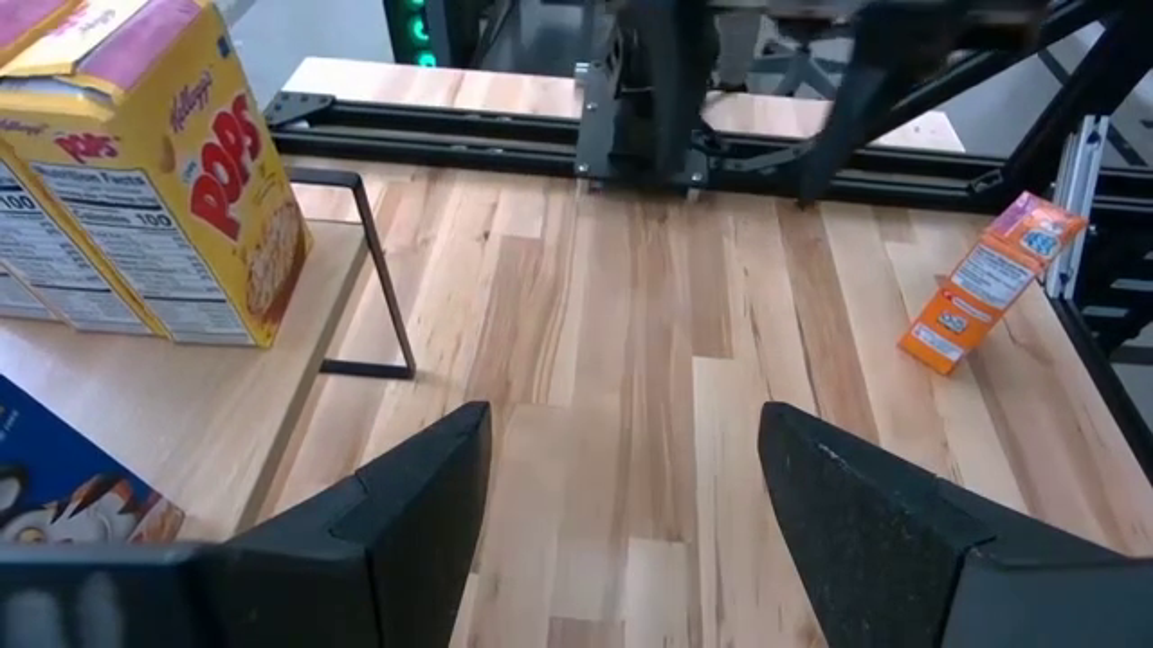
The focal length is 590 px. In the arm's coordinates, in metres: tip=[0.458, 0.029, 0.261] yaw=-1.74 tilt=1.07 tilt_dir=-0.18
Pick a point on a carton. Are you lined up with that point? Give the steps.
Carton: pixel (150, 153)
Where the gripper would land if lowered straight down: below the picture
Gap right in the picture: about -0.145 m
Gap up in the picture: about 0.102 m
Picture right, in the arm's axes = (cos(yaw), sin(yaw)) = (cos(-1.74), sin(-1.74)) = (-0.168, -0.986)
Picture up, in the arm's axes = (-sin(yaw), cos(yaw)) = (0.986, -0.168)
Move = gap right * picture right + gap up * picture up = -0.145 * (-0.168, -0.986) + 0.102 * (0.986, -0.168) = (0.125, 0.126) m
New position = tip + move = (0.458, 0.029) + (0.125, 0.126) = (0.583, 0.155) m
Distance to move = sqrt(0.125^2 + 0.126^2) = 0.177 m
Lined up (within 0.02 m)? 0.177 >= 0.02, so no
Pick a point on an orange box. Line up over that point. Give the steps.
Orange box: pixel (1031, 233)
Where the gripper would land if lowered straight down: below the picture
Gap right in the picture: about 0.280 m
Gap up in the picture: about 0.232 m
Picture right, in the arm's axes = (cos(yaw), sin(yaw)) = (cos(-1.74), sin(-1.74)) = (-0.168, -0.986)
Picture up, in the arm's axes = (-sin(yaw), cos(yaw)) = (0.986, -0.168)
Move = gap right * picture right + gap up * picture up = 0.280 * (-0.168, -0.986) + 0.232 * (0.986, -0.168) = (0.182, -0.315) m
New position = tip + move = (0.458, 0.029) + (0.182, -0.315) = (0.640, -0.286) m
Distance to move = sqrt(0.182^2 + (-0.315)^2) = 0.364 m
Already lined up (within 0.02 m)? 0.364 >= 0.02, so no
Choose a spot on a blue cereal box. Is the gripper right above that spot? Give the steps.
Blue cereal box: pixel (74, 497)
Where the gripper would land if lowered straight down: below the picture
Gap right in the picture: about -0.154 m
Gap up in the picture: about 0.014 m
Picture right, in the arm's axes = (cos(yaw), sin(yaw)) = (cos(-1.74), sin(-1.74)) = (-0.168, -0.986)
Picture up, in the arm's axes = (-sin(yaw), cos(yaw)) = (0.986, -0.168)
Move = gap right * picture right + gap up * picture up = -0.154 * (-0.168, -0.986) + 0.014 * (0.986, -0.168) = (0.040, 0.149) m
New position = tip + move = (0.458, 0.029) + (0.040, 0.149) = (0.498, 0.178) m
Distance to move = sqrt(0.040^2 + 0.149^2) = 0.154 m
Lined up (within 0.02 m)? 0.154 >= 0.02, so no
